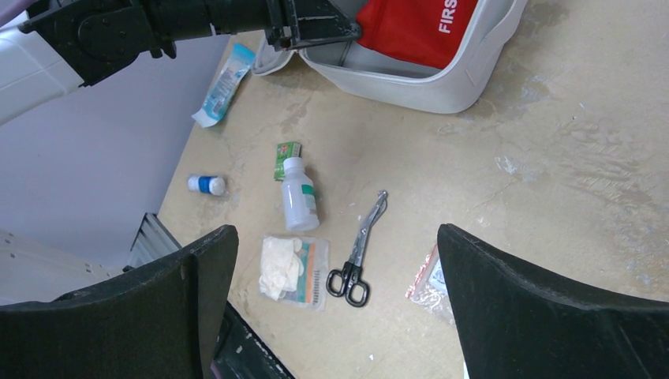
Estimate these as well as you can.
What's the depth of the tube seen at (225, 83) in this frame?
66.1 cm

From the camera, how far is pixel (248, 124)?
61.5 cm

How far is it from the tube seen at (225, 83) over to pixel (592, 168)?
60.5 cm

